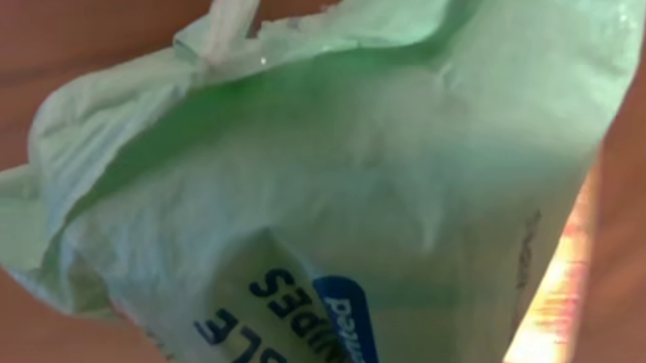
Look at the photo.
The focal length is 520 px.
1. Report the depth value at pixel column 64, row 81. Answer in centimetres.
around 23.4 centimeters
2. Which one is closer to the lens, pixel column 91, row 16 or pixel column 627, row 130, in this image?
pixel column 91, row 16
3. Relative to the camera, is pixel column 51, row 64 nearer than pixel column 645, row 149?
yep
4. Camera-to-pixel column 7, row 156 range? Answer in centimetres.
around 23.0 centimeters
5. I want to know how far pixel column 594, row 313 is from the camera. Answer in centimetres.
around 26.4 centimeters
